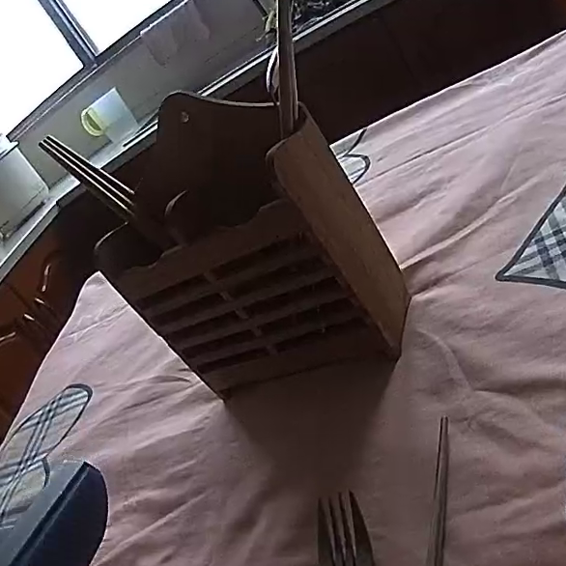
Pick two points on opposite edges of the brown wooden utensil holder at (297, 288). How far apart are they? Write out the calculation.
Physical span ≈ 12.8 cm
Edge pixels: (199, 185), (316, 365)
Span in pixels = √((316 − 199)² + (365 − 185)²) = 215 px
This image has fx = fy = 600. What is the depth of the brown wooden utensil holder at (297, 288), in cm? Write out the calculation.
Depth = focal length × physical span ÷ span in pixels = 600 × 12.8 ÷ 215 = 35.7 cm
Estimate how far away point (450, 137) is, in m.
0.533
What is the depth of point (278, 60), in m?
0.298
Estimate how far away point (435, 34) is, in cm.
128.3
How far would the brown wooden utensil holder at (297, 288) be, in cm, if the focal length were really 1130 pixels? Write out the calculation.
Depth = focal length × physical span ÷ span in pixels = 1130 × 12.8 ÷ 215 = 67.3 cm
